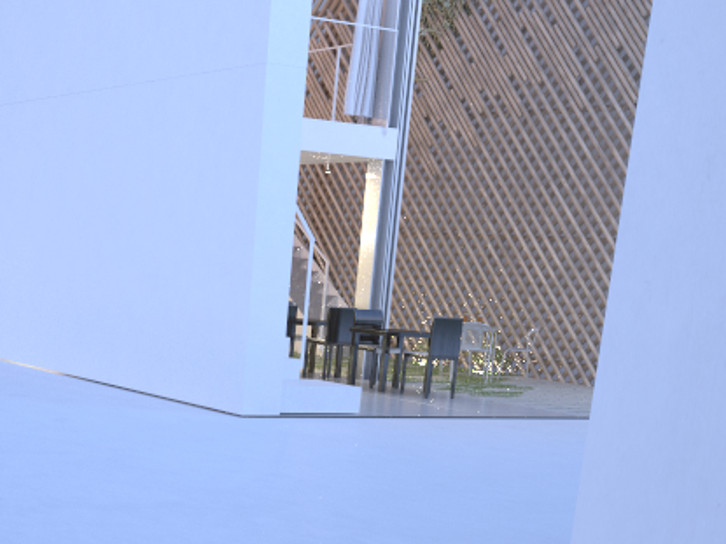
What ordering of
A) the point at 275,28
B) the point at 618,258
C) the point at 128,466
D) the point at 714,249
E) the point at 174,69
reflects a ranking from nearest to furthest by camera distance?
the point at 714,249, the point at 618,258, the point at 128,466, the point at 275,28, the point at 174,69

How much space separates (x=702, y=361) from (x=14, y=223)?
7.33m

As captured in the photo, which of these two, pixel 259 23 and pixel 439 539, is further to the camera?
pixel 259 23

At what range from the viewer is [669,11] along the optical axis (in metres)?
1.82

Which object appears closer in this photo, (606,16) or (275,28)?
(275,28)

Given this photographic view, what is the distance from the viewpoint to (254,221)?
6.44 metres

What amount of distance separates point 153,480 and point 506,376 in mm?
6158

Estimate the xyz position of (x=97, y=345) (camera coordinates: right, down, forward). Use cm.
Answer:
(-136, 35, 768)

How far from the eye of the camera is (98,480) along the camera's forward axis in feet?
14.1

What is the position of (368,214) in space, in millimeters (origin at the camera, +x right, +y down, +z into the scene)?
(20, -298, 9159)

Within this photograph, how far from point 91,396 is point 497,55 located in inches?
195

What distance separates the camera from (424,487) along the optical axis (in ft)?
15.3

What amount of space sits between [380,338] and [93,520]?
5.18 meters

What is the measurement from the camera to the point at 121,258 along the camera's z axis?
7476mm

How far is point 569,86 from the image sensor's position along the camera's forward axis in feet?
34.4

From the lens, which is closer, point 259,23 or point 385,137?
point 259,23

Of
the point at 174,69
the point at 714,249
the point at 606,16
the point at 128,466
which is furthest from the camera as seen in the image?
the point at 606,16

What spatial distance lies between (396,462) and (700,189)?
358 cm

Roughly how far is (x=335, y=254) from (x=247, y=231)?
5665mm

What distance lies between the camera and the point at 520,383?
9.73m

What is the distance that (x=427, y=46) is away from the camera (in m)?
11.6

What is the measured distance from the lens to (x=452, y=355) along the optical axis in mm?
8107

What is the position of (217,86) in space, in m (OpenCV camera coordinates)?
(-0.63, -0.74, 6.75)
